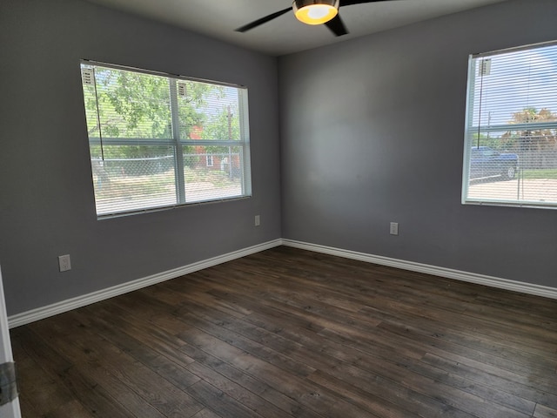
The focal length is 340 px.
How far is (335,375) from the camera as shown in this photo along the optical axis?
6.39ft

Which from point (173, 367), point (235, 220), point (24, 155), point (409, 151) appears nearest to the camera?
point (173, 367)

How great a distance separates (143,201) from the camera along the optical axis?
3.30 meters

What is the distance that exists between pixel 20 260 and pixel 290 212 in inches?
119

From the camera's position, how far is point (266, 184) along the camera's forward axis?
15.1 ft

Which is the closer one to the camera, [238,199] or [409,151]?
[409,151]

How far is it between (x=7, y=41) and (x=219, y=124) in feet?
6.47

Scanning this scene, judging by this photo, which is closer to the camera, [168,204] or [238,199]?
[168,204]

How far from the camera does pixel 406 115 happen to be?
3531 millimetres

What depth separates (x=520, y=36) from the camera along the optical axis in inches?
112

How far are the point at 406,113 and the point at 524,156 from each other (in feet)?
3.65

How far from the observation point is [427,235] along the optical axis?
354 cm

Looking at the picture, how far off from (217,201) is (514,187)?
9.66ft

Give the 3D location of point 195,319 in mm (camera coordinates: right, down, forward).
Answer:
(-649, 860, 2686)

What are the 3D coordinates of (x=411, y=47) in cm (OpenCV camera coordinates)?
(132, -161, 342)

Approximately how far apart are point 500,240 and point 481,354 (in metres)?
1.39

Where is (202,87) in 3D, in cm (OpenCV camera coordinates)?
(-82, -130, 370)

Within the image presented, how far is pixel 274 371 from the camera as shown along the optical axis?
2006 millimetres

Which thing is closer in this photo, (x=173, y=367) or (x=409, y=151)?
(x=173, y=367)

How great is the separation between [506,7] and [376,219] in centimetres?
222

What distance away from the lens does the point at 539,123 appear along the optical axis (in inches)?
112

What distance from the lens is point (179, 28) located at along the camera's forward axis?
11.1 feet

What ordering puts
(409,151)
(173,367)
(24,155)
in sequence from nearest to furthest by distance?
(173,367) → (24,155) → (409,151)
